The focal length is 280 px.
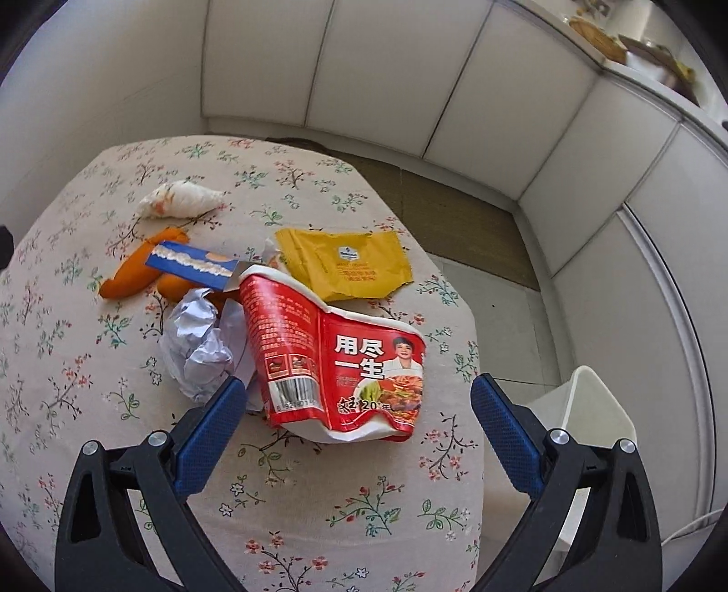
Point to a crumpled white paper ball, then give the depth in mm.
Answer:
(196, 345), 118 mm

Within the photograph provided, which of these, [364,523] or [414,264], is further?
[414,264]

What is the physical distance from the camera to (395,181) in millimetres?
858

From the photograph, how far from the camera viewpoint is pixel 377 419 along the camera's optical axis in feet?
0.495

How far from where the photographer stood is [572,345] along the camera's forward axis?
1.799ft

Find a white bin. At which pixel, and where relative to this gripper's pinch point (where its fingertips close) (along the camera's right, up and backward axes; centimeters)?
[587,410], offset (34.3, -12.7, -16.4)

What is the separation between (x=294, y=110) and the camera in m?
0.730

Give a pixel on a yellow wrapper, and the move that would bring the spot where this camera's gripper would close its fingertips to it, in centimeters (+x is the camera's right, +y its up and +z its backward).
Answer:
(341, 264), offset (-1.5, 6.8, -11.1)

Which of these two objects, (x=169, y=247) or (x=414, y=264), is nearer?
(x=169, y=247)

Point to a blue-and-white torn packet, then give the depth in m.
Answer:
(191,264), 0.138 m

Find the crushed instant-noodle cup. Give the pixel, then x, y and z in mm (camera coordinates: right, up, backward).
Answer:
(336, 359), at (-14, -37, -175)

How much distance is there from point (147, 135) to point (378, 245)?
761 millimetres

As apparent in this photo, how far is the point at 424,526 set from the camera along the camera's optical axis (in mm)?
150

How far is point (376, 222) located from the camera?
31.6 cm

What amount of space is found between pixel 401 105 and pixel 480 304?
62.0 cm

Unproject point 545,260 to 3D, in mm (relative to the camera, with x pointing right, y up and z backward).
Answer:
(571, 124, -716)

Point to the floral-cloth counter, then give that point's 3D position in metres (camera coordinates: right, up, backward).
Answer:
(318,523), at (-0.027, -0.146, -0.141)

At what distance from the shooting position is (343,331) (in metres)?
0.190

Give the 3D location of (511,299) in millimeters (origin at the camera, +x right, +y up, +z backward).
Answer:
(425, 5, -699)

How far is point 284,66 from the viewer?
1.952 feet

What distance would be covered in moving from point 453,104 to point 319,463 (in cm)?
90.7

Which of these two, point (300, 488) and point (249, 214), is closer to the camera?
point (300, 488)

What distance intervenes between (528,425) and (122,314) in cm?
27.6
